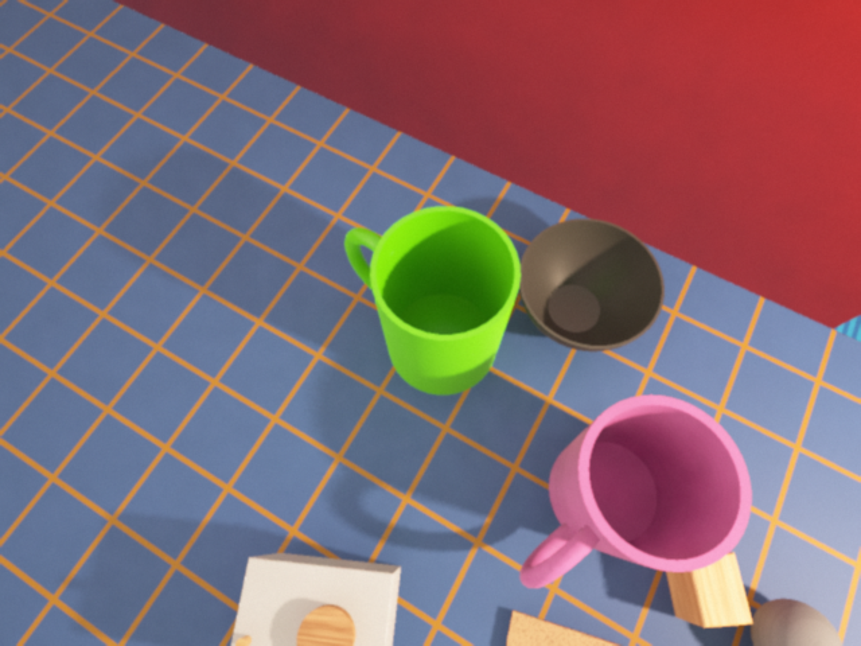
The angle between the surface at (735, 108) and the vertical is 0°.
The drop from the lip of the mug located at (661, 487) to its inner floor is 9.1 centimetres.
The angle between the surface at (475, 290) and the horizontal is 90°.
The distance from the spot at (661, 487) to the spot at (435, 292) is 19.9 centimetres.
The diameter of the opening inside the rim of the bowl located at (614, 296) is 9.2 centimetres.
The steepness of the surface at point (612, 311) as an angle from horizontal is 47°.
